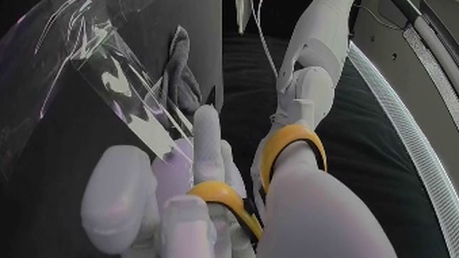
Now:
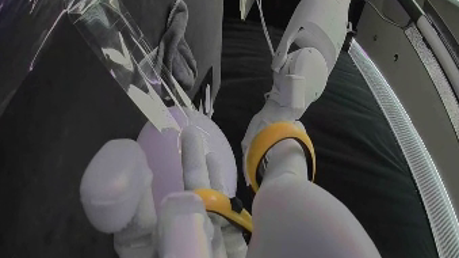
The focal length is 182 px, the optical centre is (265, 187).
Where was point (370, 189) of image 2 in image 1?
[377, 192]
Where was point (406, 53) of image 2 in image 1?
[405, 53]
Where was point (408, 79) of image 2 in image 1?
[408, 77]
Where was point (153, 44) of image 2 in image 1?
[157, 76]
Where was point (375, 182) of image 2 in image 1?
[382, 185]
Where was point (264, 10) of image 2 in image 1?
[262, 24]
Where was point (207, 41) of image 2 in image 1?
[209, 62]
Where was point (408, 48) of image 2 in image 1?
[406, 49]
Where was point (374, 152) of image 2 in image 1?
[379, 154]
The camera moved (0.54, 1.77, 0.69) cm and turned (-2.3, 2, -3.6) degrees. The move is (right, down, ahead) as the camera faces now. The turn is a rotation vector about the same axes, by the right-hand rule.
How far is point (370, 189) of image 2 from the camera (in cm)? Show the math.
Match in image 1: (377, 192)
Lens distortion: too large to triangulate
Depth ≈ 113.5 cm
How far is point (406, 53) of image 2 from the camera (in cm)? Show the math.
Match in image 1: (405, 53)
Lens distortion: too large to triangulate
Depth ≈ 134.8 cm
